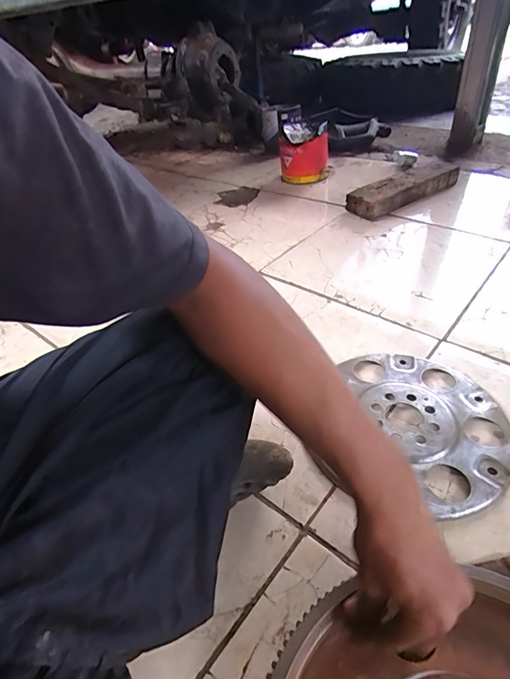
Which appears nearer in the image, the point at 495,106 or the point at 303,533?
the point at 303,533

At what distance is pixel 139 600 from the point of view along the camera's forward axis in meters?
0.331

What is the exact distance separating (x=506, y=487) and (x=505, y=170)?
1166 millimetres

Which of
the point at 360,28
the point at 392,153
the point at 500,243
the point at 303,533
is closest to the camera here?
the point at 303,533

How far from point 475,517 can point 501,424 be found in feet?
0.464

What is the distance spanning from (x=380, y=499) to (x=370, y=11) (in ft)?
9.046

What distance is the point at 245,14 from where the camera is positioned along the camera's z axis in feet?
4.172

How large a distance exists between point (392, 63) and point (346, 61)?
320 mm

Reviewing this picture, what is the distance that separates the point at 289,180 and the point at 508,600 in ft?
3.913

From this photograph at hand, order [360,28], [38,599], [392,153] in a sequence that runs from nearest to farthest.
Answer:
[38,599], [392,153], [360,28]

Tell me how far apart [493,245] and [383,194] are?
0.291 metres

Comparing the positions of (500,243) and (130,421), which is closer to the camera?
(130,421)

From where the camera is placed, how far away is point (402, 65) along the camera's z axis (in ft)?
5.634

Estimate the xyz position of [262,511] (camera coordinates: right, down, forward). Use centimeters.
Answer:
(0.9, 20.5, 48.0)

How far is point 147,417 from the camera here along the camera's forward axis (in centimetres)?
34.5

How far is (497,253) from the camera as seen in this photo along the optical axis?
3.040 ft

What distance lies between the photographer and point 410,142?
5.090 feet

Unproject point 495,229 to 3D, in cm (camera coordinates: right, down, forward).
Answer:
(60.6, -27.8, 101.8)

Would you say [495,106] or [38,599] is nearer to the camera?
[38,599]

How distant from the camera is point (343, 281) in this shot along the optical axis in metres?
0.836

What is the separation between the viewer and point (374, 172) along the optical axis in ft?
4.516

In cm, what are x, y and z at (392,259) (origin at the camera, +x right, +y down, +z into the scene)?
(30.5, -17.7, 89.6)

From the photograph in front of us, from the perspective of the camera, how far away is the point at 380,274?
86.2cm
